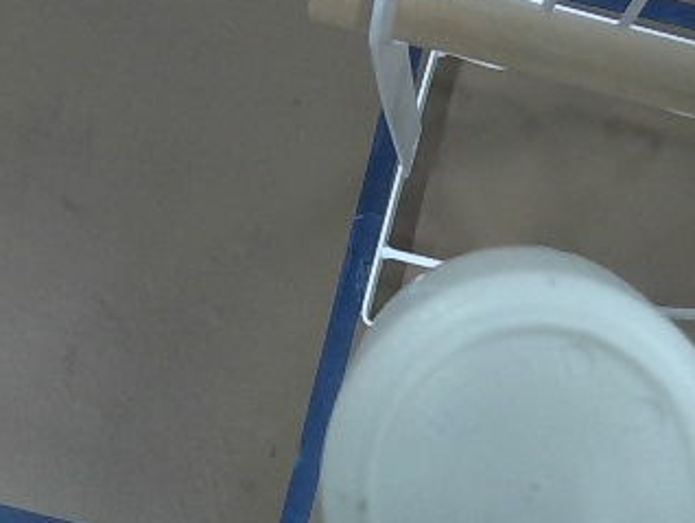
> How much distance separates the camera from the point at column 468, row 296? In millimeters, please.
142 mm.
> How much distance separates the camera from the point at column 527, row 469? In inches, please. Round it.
6 in.
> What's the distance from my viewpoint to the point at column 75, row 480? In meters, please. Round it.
0.38 m.
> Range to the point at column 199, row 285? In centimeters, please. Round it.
38 cm.
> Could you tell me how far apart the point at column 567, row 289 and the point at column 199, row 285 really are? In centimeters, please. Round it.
26 cm.
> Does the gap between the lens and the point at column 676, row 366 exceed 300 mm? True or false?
False.
